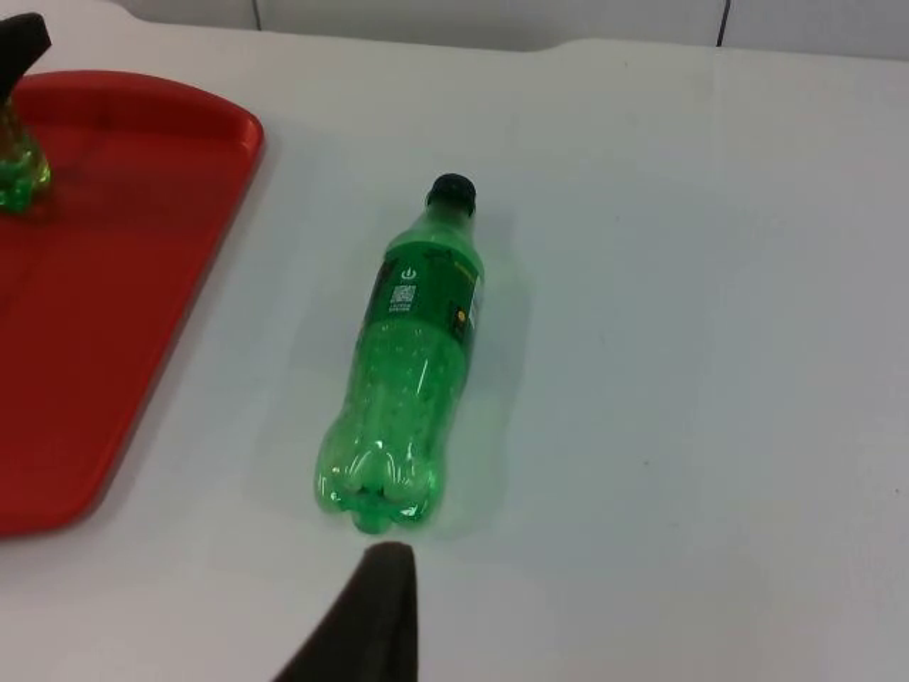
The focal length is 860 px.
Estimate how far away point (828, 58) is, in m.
0.71
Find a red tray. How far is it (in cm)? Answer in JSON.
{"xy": [152, 157], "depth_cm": 63.7}
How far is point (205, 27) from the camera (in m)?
0.76
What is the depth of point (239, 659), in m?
0.40
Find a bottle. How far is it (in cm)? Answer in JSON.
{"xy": [379, 469], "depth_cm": 40.9}
